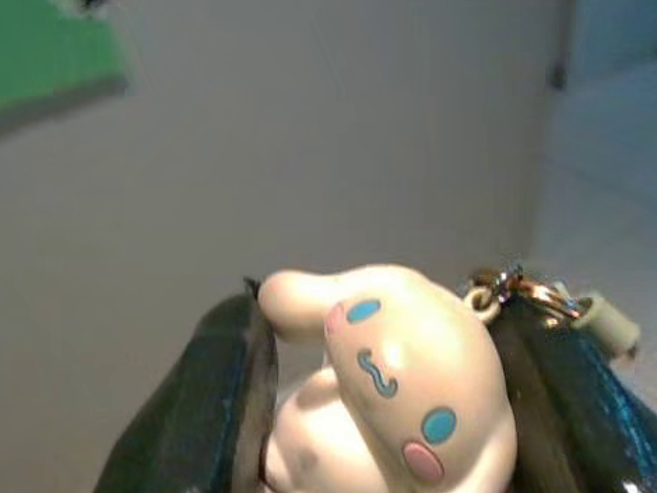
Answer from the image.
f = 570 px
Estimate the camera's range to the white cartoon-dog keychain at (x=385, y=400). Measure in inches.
2.8
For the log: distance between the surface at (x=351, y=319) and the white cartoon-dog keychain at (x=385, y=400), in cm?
1.3
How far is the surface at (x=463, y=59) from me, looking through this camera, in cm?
80.9
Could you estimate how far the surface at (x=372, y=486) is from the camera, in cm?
7.9
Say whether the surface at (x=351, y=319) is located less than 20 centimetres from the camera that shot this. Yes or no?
Yes
